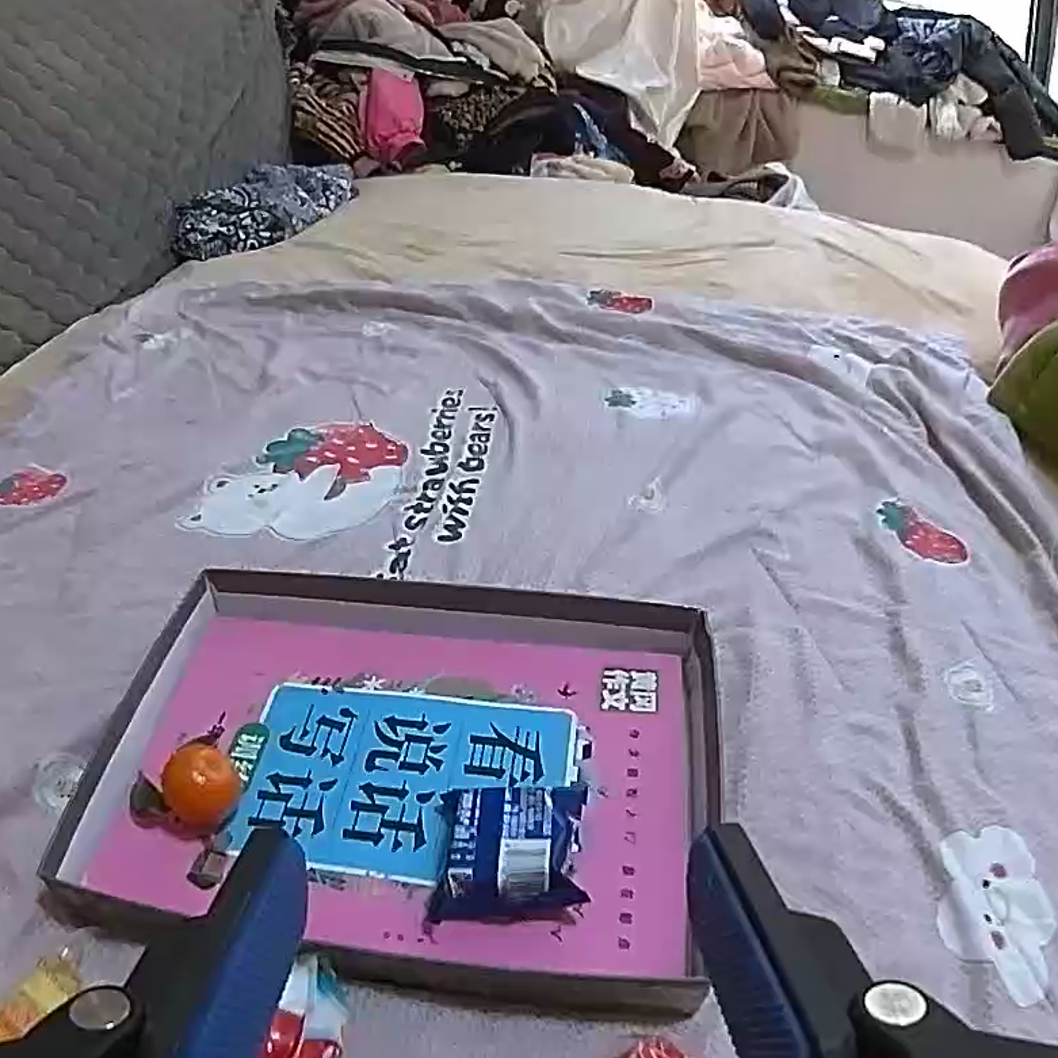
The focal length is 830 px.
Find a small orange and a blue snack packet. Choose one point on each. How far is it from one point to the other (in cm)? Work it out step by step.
Small orange: at (198, 785), depth ~ 37.3 cm
Blue snack packet: at (514, 840), depth ~ 35.2 cm
Offset in the image plane ~ 15.0 cm
Depth offset = 37.3 - 35.2 = 2.1 cm
Straight-line distance = sqrt(offset in the image plane**2 + depth offset**2) = sqrt(15.0**2 + 2.1**2) = 15.1 cm
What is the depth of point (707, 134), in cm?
215.6
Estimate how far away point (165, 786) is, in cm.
37.5
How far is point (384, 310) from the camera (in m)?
0.859
